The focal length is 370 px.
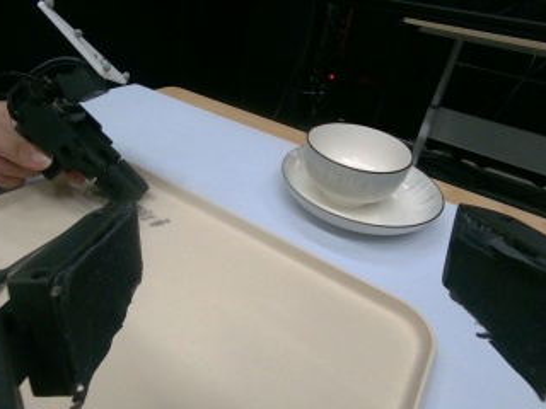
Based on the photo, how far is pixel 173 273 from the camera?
0.985 feet

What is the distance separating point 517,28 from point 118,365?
122.4 centimetres

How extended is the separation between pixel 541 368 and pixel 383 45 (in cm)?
209.0

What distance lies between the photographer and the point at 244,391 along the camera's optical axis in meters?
0.228

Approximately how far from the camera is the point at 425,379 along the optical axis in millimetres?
240

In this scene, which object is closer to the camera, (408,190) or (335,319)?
(335,319)

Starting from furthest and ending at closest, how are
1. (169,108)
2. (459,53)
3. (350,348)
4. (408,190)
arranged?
(459,53), (169,108), (408,190), (350,348)

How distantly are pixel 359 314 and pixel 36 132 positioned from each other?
0.989 ft

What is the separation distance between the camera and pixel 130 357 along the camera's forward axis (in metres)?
0.235

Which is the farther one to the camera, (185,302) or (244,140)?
(244,140)

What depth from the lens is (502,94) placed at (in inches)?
67.26

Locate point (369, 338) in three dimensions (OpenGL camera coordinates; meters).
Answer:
(0.071, -0.099, -0.276)

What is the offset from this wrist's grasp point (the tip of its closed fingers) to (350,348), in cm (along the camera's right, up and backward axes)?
(5.2, -9.6, -15.3)

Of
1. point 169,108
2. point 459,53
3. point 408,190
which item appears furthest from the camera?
point 459,53

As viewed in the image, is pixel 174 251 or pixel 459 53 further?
pixel 459 53

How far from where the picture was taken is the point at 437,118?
5.676 feet

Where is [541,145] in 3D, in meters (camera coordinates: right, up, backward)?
(1.097, 0.241, -1.560)

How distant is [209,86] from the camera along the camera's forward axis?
64.84 inches

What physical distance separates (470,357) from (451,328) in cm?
2.5

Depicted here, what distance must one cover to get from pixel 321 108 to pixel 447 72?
0.672m

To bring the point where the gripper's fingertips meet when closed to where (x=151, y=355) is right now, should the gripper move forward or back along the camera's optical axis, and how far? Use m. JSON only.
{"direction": "forward", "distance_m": 0.125}

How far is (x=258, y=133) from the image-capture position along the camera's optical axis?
568 millimetres

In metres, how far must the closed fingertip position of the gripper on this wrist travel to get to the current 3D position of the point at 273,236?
0.229

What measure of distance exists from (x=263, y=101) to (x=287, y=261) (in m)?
1.490

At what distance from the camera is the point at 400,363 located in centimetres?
26.2

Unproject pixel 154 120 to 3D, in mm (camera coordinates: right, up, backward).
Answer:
(-180, 128, -554)

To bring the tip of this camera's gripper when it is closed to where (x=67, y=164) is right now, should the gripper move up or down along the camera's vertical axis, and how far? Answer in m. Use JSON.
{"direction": "up", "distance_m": 0.040}
